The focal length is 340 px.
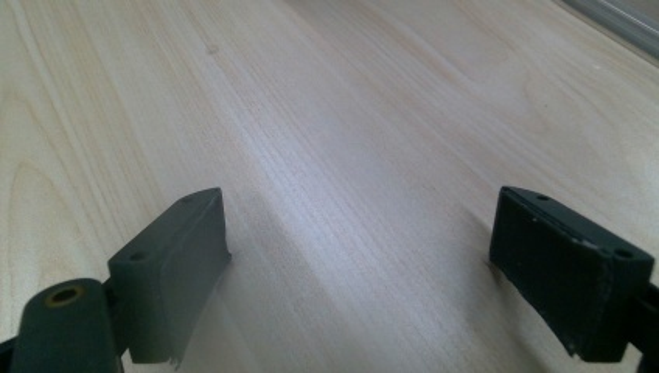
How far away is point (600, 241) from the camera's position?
62mm

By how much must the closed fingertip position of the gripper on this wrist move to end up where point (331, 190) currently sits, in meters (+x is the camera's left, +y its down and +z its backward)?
(0.008, -0.005, 0.000)

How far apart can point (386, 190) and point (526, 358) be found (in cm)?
6.0

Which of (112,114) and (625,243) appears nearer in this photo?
(625,243)

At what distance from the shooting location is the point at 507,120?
0.126m

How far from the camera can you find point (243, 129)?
125 millimetres

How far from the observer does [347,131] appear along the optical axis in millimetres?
124

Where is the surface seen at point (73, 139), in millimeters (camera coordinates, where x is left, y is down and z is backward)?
(95, -17, -124)

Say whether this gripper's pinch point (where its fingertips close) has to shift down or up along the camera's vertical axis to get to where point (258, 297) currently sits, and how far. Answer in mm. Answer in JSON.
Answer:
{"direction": "down", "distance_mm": 25}

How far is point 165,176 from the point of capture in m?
0.116

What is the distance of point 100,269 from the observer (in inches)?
3.95

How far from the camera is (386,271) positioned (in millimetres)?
99

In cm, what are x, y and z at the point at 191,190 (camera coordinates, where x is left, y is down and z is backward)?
(4.6, 0.1, -11.3)

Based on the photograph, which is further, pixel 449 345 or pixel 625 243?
pixel 449 345

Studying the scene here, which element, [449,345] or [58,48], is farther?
[58,48]

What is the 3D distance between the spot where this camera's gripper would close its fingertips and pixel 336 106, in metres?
0.042

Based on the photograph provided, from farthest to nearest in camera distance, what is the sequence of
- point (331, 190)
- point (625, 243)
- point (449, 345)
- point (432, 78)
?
point (432, 78), point (331, 190), point (449, 345), point (625, 243)

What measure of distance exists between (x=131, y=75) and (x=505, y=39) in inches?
6.36

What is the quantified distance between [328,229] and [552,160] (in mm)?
82

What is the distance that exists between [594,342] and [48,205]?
15.1 centimetres

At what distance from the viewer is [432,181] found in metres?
0.114

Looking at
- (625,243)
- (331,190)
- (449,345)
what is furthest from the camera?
(331,190)

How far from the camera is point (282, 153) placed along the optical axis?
0.120 m

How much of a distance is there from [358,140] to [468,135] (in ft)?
0.132

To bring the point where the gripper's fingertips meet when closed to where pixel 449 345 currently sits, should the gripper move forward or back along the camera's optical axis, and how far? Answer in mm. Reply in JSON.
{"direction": "back", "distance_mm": 23}

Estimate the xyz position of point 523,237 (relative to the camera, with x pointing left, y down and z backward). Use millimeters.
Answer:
(-44, 12, -77)

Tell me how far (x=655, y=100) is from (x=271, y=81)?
0.150 m
